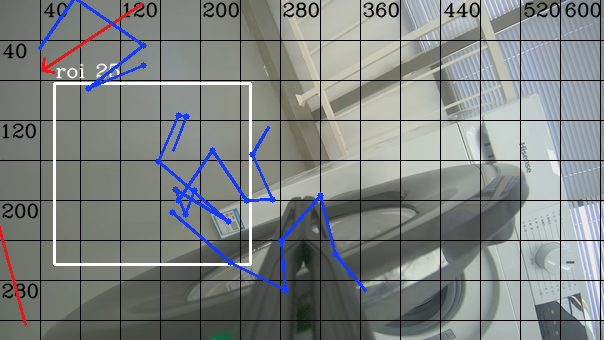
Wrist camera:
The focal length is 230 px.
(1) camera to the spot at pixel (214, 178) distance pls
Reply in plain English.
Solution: From the viewpoint of this photo, the spot at pixel (214, 178) is 29.1 inches away.
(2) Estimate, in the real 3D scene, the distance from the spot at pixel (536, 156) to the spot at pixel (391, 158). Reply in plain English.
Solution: Going straight from the spot at pixel (536, 156) to the spot at pixel (391, 158) covers 9.1 inches.
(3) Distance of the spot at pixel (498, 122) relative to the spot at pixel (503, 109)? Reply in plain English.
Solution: A straight line from the spot at pixel (503, 109) to the spot at pixel (498, 122) would be 0.8 inches long.
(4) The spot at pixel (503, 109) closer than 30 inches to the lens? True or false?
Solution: true
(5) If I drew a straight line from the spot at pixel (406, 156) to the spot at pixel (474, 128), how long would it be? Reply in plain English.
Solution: The spot at pixel (474, 128) lies at a distance from the spot at pixel (406, 156) of about 4.5 inches.
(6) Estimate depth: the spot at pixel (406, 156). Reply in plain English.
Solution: The spot at pixel (406, 156) lies at roughly 15.8 inches from the camera.
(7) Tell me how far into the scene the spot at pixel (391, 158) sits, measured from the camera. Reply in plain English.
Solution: In this image, the depth of the spot at pixel (391, 158) is roughly 16.1 inches.
